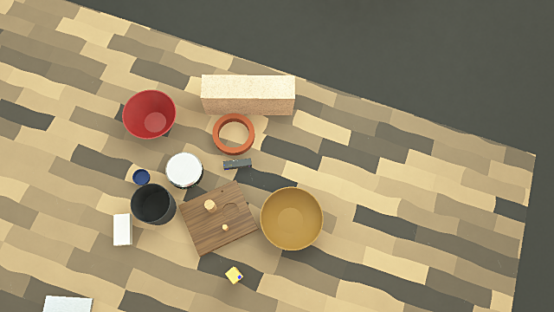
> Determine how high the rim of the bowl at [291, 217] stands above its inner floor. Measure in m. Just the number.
0.04
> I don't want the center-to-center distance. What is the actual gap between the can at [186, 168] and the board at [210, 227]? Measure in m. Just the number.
0.03
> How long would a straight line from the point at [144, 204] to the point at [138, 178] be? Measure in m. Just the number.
0.07
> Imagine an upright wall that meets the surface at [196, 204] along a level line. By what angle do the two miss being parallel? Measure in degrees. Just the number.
90
